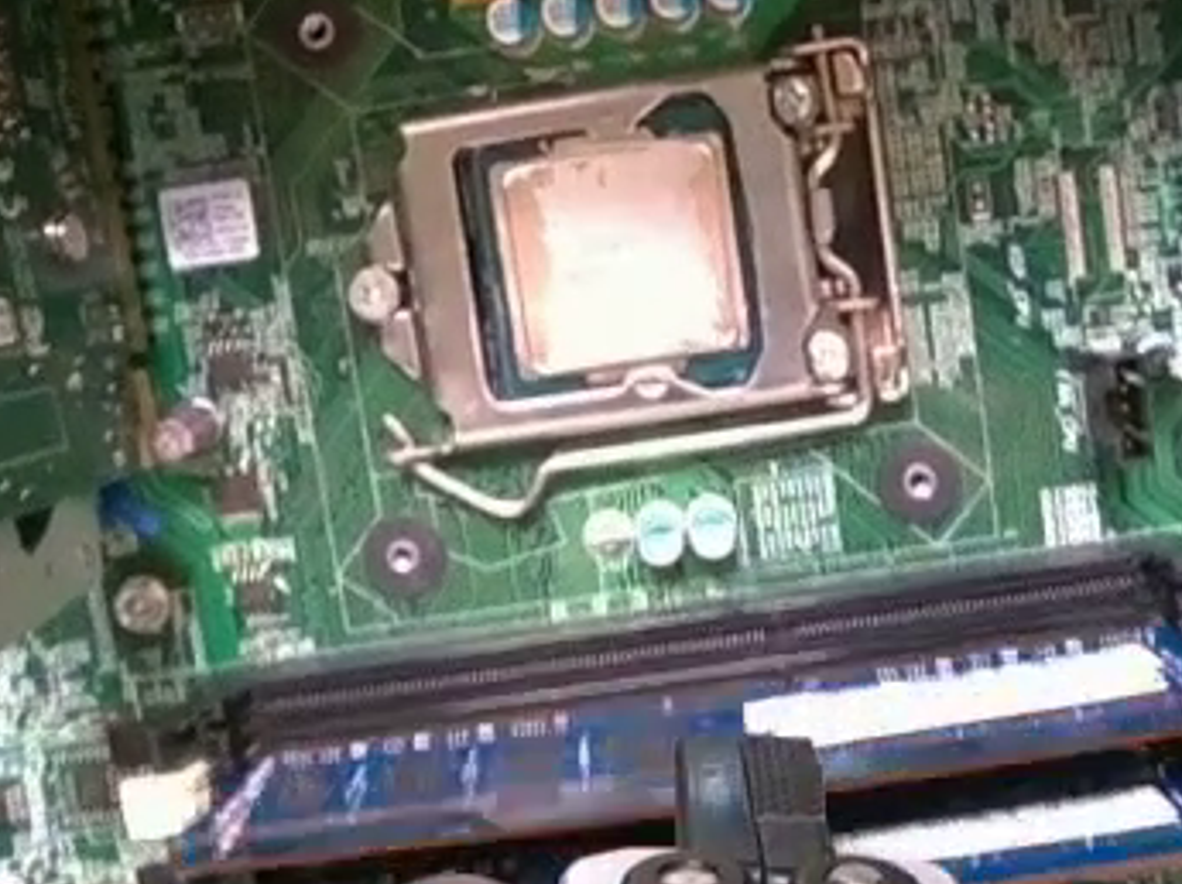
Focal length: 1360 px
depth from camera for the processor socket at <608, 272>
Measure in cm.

That's 18.7 centimeters.

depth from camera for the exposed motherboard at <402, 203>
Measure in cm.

That's 18.7 centimeters.

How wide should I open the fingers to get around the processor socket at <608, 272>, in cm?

The processor socket at <608, 272>: about 5.1 centimeters.

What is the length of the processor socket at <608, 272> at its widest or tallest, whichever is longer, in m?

Roughly 0.073 meters.

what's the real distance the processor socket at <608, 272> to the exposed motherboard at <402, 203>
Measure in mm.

~30 millimeters

